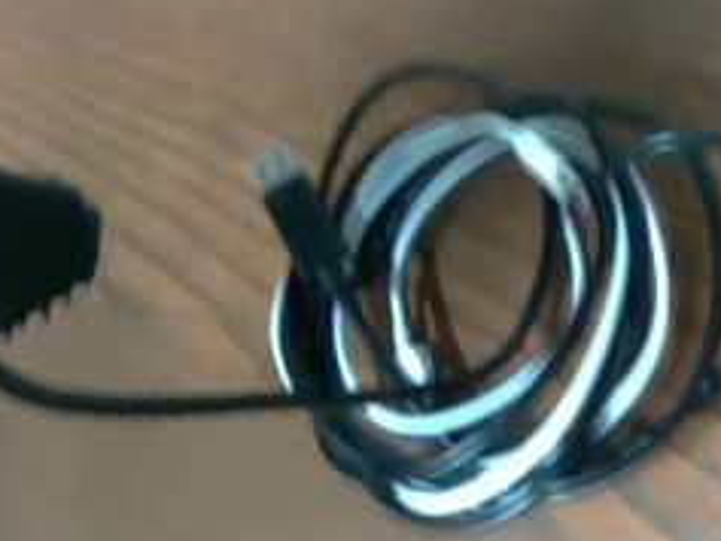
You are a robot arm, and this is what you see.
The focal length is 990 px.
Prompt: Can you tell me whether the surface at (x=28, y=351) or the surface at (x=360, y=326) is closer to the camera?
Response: the surface at (x=360, y=326)

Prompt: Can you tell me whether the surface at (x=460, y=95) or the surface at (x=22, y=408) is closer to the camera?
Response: the surface at (x=460, y=95)

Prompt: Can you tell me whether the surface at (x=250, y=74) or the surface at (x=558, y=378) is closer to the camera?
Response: the surface at (x=558, y=378)

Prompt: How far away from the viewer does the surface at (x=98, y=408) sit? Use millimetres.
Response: 346 millimeters

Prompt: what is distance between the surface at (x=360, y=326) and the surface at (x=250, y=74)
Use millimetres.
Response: 129 millimeters

